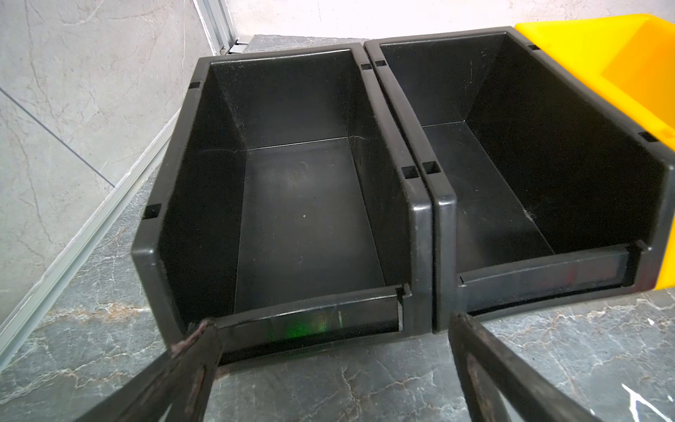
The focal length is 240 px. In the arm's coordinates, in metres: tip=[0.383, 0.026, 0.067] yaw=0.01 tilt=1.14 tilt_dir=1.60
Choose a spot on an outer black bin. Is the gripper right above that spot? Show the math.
Outer black bin: pixel (171, 146)
Spot straight below the gripper: (337, 347)
Gap right in the picture ≈ -0.083 m
Gap up in the picture ≈ 0.078 m
Picture right, in the arm's axes = (cos(yaw), sin(yaw)) = (cos(0.01), sin(0.01)) = (1.000, 0.010)
Picture up, in the arm's axes = (-sin(yaw), cos(yaw)) = (-0.010, 1.000)
Move = gap right × picture right + gap up × picture up = -0.083 × (1.000, 0.010) + 0.078 × (-0.010, 1.000) = (-0.084, 0.077) m
Goal = tip + move = (0.383, 0.026) + (-0.084, 0.077) = (0.299, 0.103) m
Length of the move = √((-0.084)² + 0.077²) = 0.114 m
Lined up (within 0.02 m)? 0.114 ≥ 0.02, so no
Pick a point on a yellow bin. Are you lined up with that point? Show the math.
Yellow bin: pixel (584, 44)
Spot straight below the gripper: (337, 347)
Gap right in the picture ≈ 0.214 m
Gap up in the picture ≈ 0.198 m
Picture right, in the arm's axes = (cos(yaw), sin(yaw)) = (cos(0.01), sin(0.01)) = (1.000, 0.010)
Picture up, in the arm's axes = (-sin(yaw), cos(yaw)) = (-0.010, 1.000)
Move = gap right × picture right + gap up × picture up = 0.214 × (1.000, 0.010) + 0.198 × (-0.010, 1.000) = (0.212, 0.200) m
Goal = tip + move = (0.383, 0.026) + (0.212, 0.200) = (0.595, 0.226) m
Length of the move = √(0.212² + 0.200²) = 0.291 m
Lined up (within 0.02 m)? 0.291 ≥ 0.02, so no
